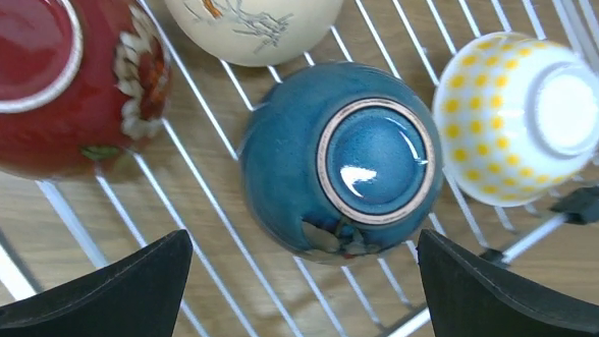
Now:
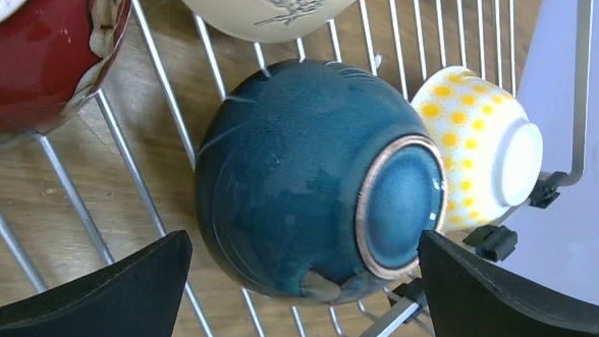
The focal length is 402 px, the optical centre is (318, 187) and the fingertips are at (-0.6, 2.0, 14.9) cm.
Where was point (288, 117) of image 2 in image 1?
[274, 111]
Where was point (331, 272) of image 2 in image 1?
[318, 220]
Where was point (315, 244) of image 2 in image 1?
[298, 199]
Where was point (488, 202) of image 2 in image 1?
[535, 156]
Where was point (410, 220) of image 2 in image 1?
[389, 173]
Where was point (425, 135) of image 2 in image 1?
[385, 98]
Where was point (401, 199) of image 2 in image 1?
[373, 154]
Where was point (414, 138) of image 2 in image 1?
[367, 101]
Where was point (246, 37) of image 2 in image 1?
[258, 64]
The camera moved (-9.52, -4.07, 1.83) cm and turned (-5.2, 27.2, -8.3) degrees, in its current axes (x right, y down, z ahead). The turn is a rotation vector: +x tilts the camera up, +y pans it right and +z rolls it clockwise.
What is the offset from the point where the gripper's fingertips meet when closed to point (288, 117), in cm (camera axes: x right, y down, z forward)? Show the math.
Match in image 1: (274, 111)
Lens distortion: small
Without the rotation = (274, 111) rotated by (5.2, -27.2, 8.3) degrees = (67, 31)
Shift in x = 67 - 288 = -221 px
Pixels from centre = 67 - 318 = -251 px
Depth = (focal length · move right - pixels from centre · move ahead) / shift = (402 · (-9.52) - (-251) · 1.83) / (-221) = (-3827.04 - (-459.33)) / (-221) = -3367.71 / (-221) = 15.2 cm
Right of the camera = (x - centre x) · depth / focal length = (288 - 318) · 15.2 / 402 = -1.1 cm
Down from the camera = (y - centre y) · depth / focal length = (117 - 187) · 15.2 / 402 = -2.6 cm
Offset = (right, down, depth) - fingertips = (-1.1, -2.6, 15.2) - (-0.6, 2.0, 14.9) = (-0.5, -4.6, 0.3) cm
Is that point where the fingertips would close? no
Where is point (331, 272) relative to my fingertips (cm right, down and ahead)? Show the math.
Match in image 1: (318, 220)
Lens distortion: small
Without the rotation = (318, 220) rotated by (5.2, -27.2, 8.3) degrees = (110, 169)
Shift in x = 110 - 331 = -221 px
Pixels from centre = 110 - 318 = -208 px
Depth = (focal length · move right - pixels from centre · move ahead) / shift = (402 · (-9.52) - (-208) · 1.83) / (-221) = (-3827.04 - (-380.64)) / (-221) = -3446.4 / (-221) = 15.6 cm
Right of the camera = (x - centre x) · depth / focal length = (331 - 318) · 15.6 / 402 = 0.5 cm
Down from the camera = (y - centre y) · depth / focal length = (272 - 187) · 15.6 / 402 = 3.3 cm
Offset = (right, down, depth) - fingertips = (0.5, 3.3, 15.6) - (-0.6, 2.0, 14.9) = (1.1, 1.3, 0.7) cm
Is that point where the fingertips would close? maybe
